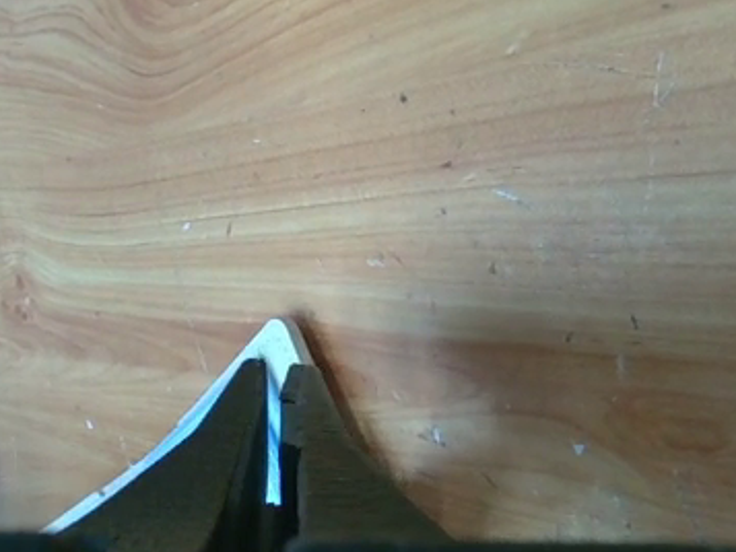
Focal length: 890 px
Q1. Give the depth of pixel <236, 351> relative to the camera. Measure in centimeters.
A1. From the lens, pixel <236, 351> is about 20.2 centimeters away.

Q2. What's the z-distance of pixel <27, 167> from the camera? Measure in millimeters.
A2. Measured from the camera, pixel <27, 167> is 272 millimeters away.

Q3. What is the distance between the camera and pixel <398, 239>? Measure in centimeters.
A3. Along the camera's viewing axis, pixel <398, 239> is 15.9 centimeters out.

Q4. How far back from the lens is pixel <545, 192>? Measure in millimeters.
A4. Pixel <545, 192> lies at roughly 136 millimeters from the camera.

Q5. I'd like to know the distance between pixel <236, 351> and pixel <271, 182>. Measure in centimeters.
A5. Pixel <236, 351> and pixel <271, 182> are 4.2 centimeters apart.

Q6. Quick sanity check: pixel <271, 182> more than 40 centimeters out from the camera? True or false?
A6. false

